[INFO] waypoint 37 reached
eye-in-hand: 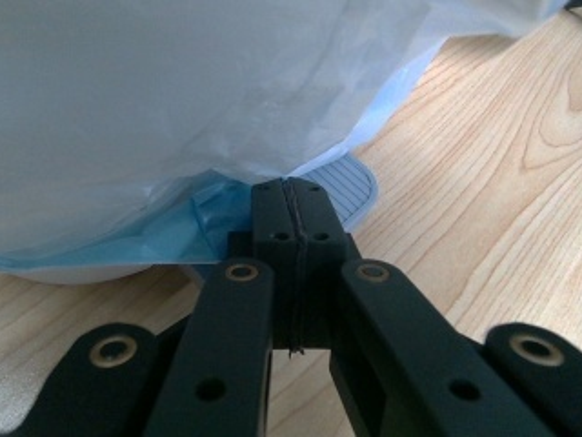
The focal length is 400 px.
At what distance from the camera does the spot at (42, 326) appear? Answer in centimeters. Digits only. 11.4
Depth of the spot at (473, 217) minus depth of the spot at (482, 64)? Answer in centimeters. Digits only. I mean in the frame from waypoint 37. -6.8
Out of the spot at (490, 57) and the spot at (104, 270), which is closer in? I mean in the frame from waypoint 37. spot at (104, 270)
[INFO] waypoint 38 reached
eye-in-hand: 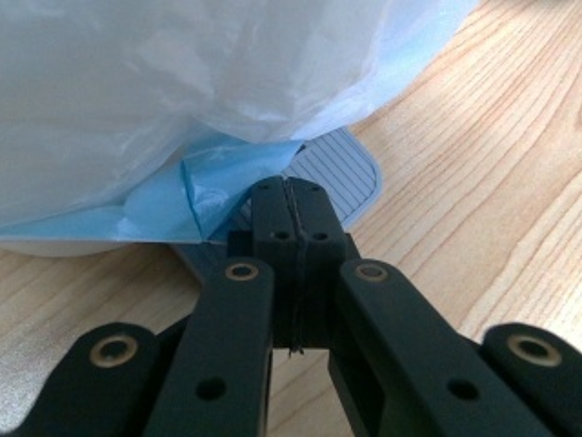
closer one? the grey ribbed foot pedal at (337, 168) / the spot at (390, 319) spot at (390, 319)
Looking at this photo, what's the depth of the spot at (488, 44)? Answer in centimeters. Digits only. 19.2
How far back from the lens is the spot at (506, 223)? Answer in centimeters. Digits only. 14.5
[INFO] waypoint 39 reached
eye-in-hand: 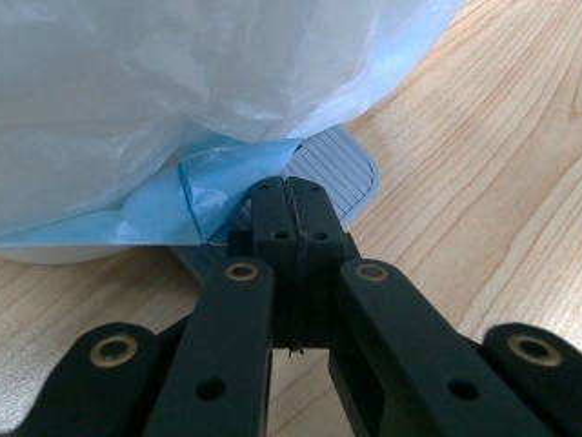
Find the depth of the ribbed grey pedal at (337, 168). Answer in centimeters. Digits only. 13.8
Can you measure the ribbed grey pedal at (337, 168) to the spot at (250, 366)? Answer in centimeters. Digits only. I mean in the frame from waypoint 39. 9.5
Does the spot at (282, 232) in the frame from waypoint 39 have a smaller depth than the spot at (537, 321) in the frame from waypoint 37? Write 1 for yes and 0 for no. 1
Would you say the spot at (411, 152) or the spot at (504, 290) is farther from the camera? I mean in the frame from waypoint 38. spot at (411, 152)
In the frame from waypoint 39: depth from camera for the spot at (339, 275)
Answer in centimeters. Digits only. 7.5
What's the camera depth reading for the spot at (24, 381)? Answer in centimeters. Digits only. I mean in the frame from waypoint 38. 9.6
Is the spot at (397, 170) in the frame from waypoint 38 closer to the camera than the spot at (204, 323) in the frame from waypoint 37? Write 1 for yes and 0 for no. 0
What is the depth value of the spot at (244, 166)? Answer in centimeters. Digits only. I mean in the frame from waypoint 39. 9.6
